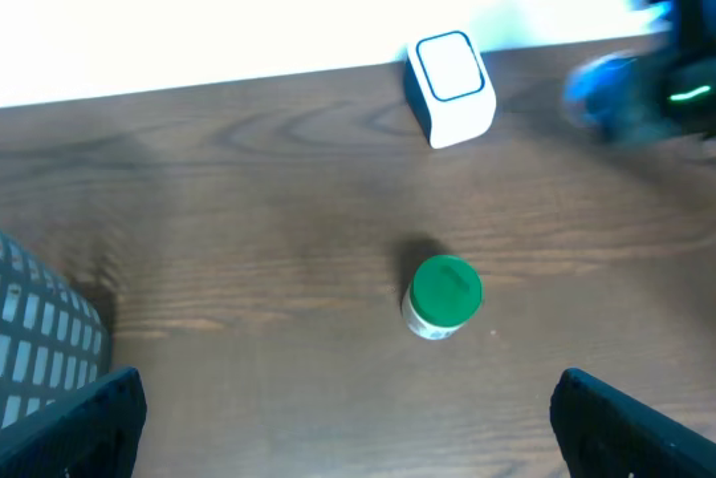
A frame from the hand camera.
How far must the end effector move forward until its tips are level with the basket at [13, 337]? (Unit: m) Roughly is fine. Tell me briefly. Around 0.16m forward.
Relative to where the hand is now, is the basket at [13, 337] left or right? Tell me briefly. Left.
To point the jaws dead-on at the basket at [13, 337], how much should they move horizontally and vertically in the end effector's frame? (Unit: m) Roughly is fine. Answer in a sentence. Shift 0.22m left and 0.11m down.
